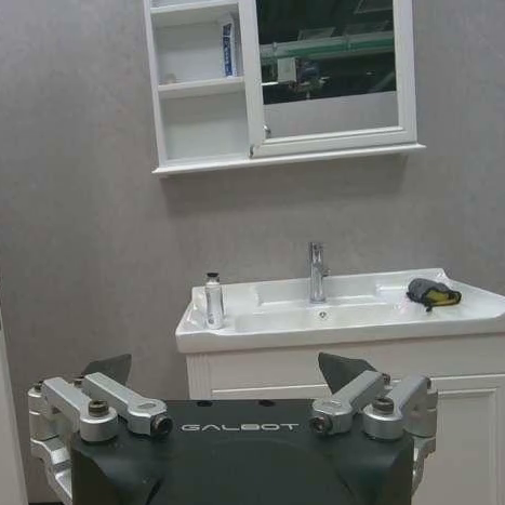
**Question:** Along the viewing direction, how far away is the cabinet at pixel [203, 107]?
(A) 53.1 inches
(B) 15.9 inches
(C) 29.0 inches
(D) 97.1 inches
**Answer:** A

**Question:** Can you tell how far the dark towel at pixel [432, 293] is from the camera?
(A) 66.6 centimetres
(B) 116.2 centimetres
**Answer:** B

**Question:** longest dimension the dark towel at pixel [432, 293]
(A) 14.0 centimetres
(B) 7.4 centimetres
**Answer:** A

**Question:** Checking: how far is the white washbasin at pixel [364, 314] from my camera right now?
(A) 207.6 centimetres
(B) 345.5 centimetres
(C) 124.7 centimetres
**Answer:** C

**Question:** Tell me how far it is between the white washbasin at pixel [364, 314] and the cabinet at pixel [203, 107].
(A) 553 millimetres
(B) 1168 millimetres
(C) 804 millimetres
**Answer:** C

